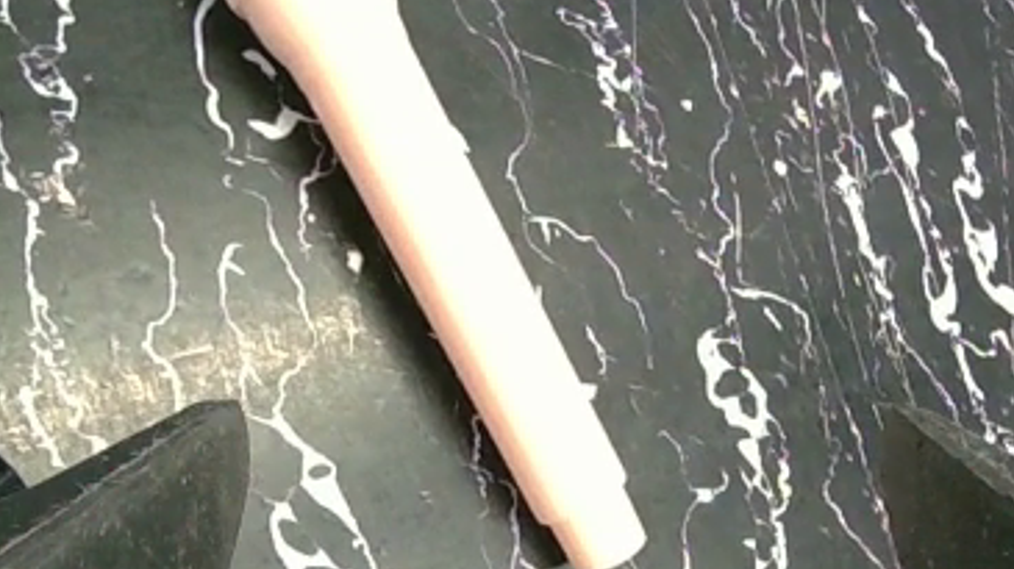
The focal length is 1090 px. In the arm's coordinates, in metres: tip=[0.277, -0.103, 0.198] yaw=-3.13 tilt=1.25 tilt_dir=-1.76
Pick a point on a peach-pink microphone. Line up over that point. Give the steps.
Peach-pink microphone: pixel (426, 206)
Spot straight below the gripper: (221, 542)
Offset right in the picture ≈ 0.040 m
Offset up in the picture ≈ 0.096 m
Picture right, in the arm's axes = (cos(yaw), sin(yaw)) = (cos(-3.13), sin(-3.13)) = (-1.000, -0.012)
Picture up, in the arm's axes = (-sin(yaw), cos(yaw)) = (0.012, -1.000)
Move = offset right · picture right + offset up · picture up = 0.040 · (-1.000, -0.012) + 0.096 · (0.012, -1.000) = (-0.039, -0.096) m
New position = tip + move = (0.277, -0.103) + (-0.039, -0.096) = (0.238, -0.199) m
Distance to move = √((-0.039)² + (-0.096)²) = 0.104 m
Lined up already (within 0.02 m)? 0.104 ≥ 0.02, so no
